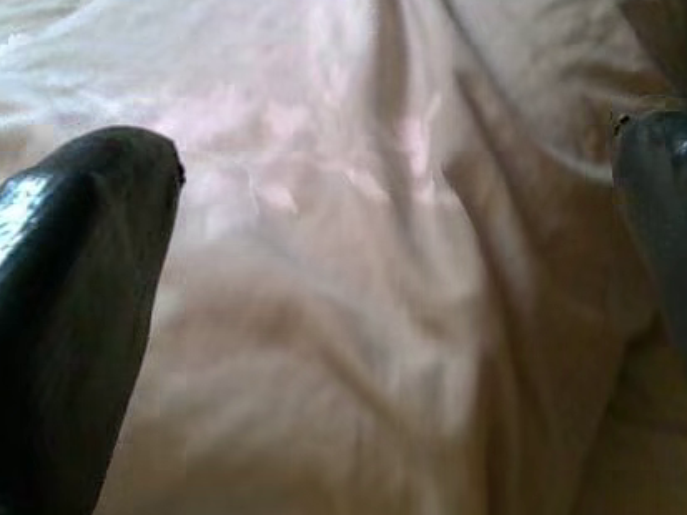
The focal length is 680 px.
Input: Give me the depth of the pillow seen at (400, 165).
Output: around 0.260 m
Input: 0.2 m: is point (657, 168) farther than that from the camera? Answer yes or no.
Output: no
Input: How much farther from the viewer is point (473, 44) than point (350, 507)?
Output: around 0.115 m
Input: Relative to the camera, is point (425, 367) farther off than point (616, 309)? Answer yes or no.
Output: no
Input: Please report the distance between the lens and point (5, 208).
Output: around 0.069 m
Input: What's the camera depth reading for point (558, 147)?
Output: around 0.265 m
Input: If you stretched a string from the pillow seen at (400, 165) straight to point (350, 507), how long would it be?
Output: around 0.126 m
